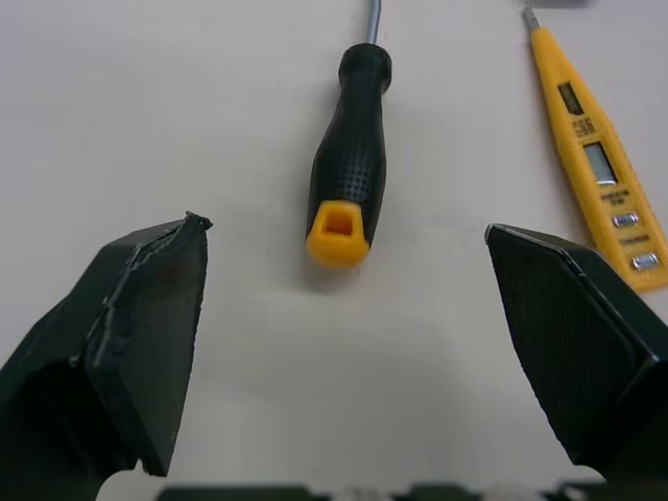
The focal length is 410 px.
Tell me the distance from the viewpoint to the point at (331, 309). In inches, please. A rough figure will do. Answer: 5 in, roughly.
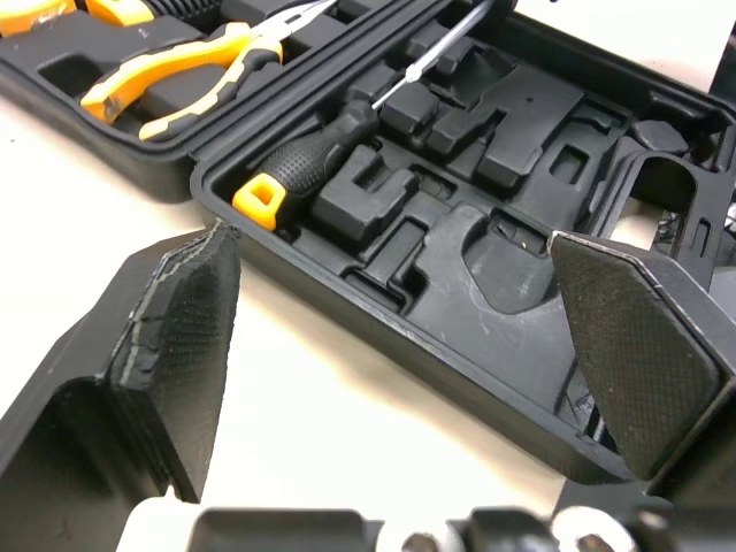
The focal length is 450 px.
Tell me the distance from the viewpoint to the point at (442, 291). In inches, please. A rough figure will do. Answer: 7 in, roughly.
